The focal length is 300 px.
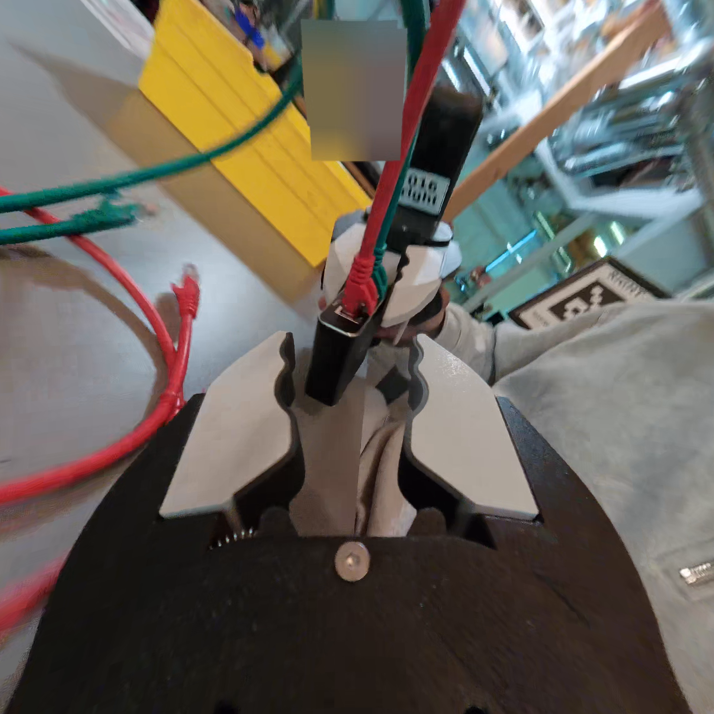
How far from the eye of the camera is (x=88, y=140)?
0.706ft

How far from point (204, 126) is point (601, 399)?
502mm

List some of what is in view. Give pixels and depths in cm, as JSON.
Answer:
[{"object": "red plug", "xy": [357, 289], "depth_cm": 13.2}, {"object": "switch", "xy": [340, 359], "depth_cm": 13.4}]

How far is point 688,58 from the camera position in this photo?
5.430ft

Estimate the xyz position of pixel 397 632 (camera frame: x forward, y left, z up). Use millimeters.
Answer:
(43, -6, -39)

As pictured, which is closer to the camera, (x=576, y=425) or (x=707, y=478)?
(x=707, y=478)

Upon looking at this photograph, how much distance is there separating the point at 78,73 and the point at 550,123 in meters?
3.091

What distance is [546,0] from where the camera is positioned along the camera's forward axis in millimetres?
3016

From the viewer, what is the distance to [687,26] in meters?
1.730

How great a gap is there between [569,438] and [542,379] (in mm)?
84

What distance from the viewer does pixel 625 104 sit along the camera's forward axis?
223.6 centimetres

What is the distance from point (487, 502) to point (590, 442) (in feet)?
0.873

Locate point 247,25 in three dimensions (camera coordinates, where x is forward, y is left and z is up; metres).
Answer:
(2.972, 1.090, 3.289)

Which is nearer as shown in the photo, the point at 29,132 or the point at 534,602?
the point at 534,602

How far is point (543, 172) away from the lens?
14.672ft

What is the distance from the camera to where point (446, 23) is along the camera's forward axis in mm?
77

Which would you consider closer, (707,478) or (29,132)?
(29,132)

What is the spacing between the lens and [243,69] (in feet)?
0.996
